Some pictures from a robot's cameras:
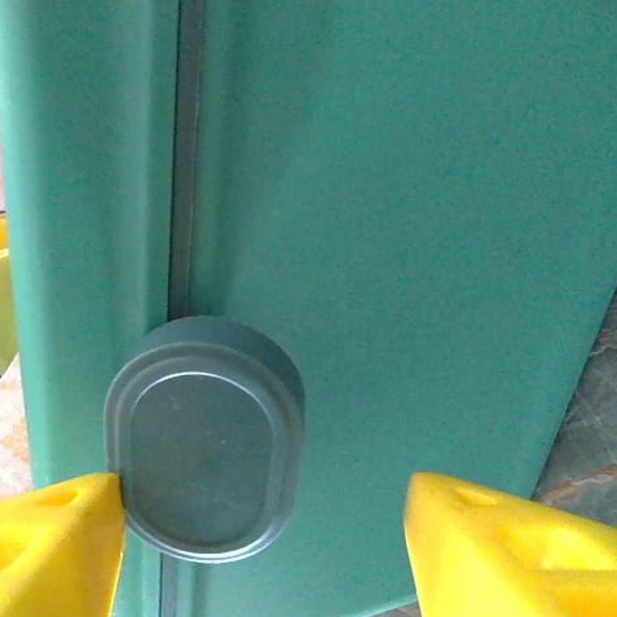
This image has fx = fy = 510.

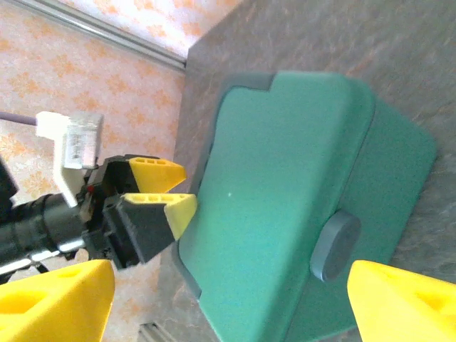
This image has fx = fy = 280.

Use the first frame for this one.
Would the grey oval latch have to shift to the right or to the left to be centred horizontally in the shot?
right
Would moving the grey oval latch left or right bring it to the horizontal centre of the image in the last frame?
left
